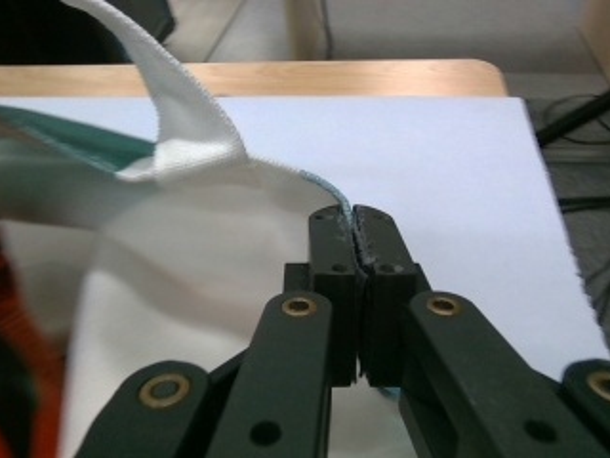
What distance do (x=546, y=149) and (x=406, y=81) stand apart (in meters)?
1.15

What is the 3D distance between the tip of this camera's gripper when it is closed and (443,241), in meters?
0.13

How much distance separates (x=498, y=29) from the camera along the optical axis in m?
1.82

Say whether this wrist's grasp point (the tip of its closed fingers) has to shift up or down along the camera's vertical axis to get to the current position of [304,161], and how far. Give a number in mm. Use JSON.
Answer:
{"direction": "up", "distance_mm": 52}

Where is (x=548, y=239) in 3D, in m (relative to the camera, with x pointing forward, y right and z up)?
(0.215, 0.130, -0.006)

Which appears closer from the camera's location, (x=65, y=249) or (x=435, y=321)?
(x=435, y=321)

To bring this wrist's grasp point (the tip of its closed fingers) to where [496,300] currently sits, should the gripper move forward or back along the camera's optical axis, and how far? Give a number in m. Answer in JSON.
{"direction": "forward", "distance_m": 0.084}

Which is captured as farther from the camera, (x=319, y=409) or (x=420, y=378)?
(x=420, y=378)

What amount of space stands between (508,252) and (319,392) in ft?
0.62

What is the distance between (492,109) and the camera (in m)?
0.29

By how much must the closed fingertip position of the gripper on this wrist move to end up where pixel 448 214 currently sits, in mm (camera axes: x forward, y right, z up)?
(122, 69, 15)

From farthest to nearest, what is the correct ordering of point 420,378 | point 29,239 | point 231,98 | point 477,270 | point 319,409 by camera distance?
point 231,98 > point 29,239 > point 477,270 > point 420,378 > point 319,409

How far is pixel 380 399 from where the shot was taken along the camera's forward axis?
0.560 ft

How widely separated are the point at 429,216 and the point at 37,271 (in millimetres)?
226

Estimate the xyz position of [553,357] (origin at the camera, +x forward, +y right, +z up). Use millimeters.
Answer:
(174, 108, -56)

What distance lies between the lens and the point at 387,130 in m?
0.29

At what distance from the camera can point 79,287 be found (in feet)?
0.75

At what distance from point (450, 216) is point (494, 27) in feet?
6.59

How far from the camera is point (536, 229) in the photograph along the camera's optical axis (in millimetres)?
220

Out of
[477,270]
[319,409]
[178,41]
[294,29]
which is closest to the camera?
[319,409]

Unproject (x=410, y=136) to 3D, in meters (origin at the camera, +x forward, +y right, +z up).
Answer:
(0.284, 0.074, 0.064)

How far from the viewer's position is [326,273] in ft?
0.27

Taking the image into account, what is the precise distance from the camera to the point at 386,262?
8.3 centimetres

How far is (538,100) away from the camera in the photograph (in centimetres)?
145.7

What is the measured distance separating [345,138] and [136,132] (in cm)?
16.1

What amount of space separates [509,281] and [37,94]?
17.91 inches

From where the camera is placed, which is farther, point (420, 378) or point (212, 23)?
point (212, 23)
